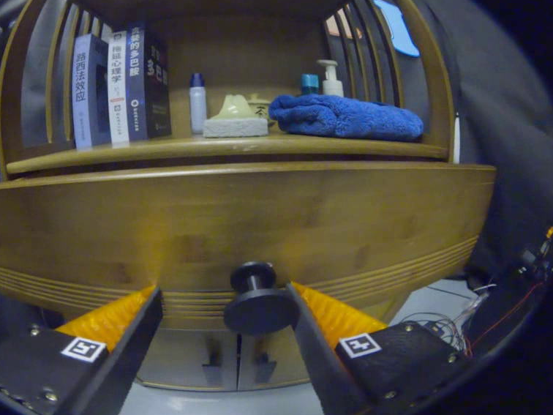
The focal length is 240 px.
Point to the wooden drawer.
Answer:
(219, 219)

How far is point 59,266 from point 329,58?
0.668 meters

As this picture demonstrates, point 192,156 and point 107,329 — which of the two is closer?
point 107,329

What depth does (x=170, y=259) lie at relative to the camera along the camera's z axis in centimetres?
12.9

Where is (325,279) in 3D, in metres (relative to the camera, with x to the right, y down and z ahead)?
(0.037, 0.058, 0.162)

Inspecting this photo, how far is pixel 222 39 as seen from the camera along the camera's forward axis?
41.6 cm

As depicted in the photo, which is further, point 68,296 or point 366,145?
point 366,145

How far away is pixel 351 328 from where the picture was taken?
9.7 centimetres

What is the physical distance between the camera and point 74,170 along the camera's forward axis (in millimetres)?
160

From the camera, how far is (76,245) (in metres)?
0.112

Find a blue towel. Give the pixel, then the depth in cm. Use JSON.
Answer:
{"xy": [347, 117], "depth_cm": 22.1}

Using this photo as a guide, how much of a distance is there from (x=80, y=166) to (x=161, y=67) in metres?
0.353

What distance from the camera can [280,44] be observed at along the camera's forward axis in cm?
45.3

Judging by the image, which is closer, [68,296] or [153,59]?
[68,296]

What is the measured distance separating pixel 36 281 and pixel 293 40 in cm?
69.4

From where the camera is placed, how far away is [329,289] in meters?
0.164

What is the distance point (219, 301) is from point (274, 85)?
0.527 meters

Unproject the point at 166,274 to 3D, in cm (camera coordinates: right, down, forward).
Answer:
(-6.6, 4.9, 13.2)

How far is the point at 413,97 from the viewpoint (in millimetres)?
301
